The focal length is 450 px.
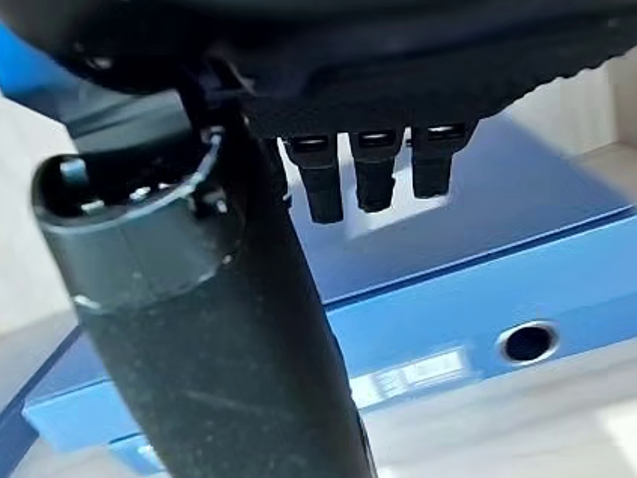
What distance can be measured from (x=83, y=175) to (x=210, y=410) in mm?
38

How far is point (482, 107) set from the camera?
0.249 feet

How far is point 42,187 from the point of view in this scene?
0.201 feet

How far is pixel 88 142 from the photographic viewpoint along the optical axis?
60 mm

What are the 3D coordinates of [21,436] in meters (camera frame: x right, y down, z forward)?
(-0.214, 0.142, 0.327)

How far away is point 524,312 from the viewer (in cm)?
21.0

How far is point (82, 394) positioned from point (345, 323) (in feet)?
0.49

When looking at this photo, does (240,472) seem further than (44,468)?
No

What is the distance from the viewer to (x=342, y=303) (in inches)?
8.41

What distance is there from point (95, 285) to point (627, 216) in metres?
0.20

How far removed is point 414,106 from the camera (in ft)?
0.24

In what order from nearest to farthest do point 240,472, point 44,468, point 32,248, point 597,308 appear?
1. point 240,472
2. point 597,308
3. point 44,468
4. point 32,248

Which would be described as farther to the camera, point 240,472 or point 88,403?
point 88,403

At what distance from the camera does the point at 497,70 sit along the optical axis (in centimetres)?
6.1

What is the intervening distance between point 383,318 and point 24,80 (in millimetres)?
178

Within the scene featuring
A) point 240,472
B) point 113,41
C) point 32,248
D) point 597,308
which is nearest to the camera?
point 113,41

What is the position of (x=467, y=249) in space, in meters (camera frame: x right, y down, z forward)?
(0.069, 0.005, 0.212)

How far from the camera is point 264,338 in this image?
0.07 metres

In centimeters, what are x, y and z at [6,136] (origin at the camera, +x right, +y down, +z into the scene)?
(-28.3, -9.3, 41.4)

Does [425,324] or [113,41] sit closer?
[113,41]

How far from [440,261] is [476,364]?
55mm

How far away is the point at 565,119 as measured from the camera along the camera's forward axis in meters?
0.38
